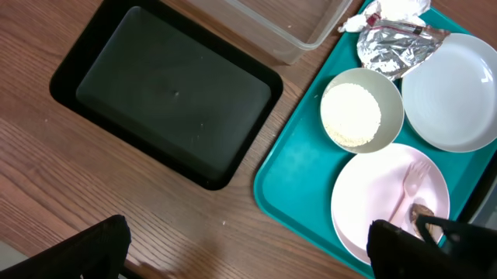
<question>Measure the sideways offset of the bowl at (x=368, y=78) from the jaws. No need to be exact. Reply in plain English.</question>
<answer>The left/right displacement of the bowl at (x=368, y=78) relative to the tool tip is 17 cm to the right.</answer>
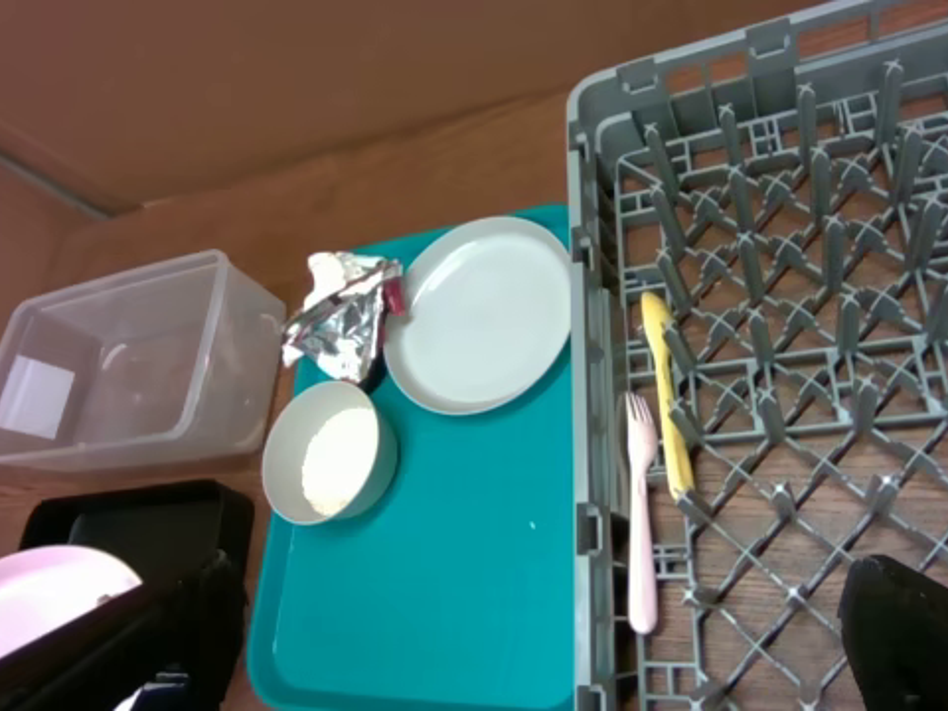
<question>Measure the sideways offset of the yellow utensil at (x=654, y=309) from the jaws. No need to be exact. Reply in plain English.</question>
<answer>The left/right displacement of the yellow utensil at (x=654, y=309) relative to the tool tip is 8 cm to the right.</answer>
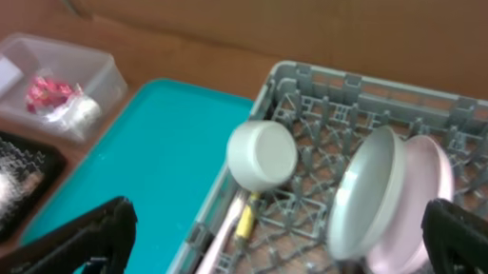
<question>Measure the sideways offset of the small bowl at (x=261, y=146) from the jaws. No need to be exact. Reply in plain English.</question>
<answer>The left/right displacement of the small bowl at (x=261, y=146) relative to the tool tip is 3 cm to the left.</answer>
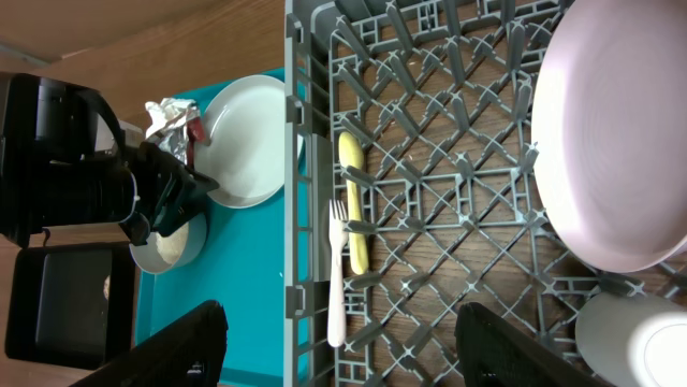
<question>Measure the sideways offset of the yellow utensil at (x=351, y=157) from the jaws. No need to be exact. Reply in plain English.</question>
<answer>The left/right displacement of the yellow utensil at (x=351, y=157) relative to the tool tip is 1 cm to the right.</answer>
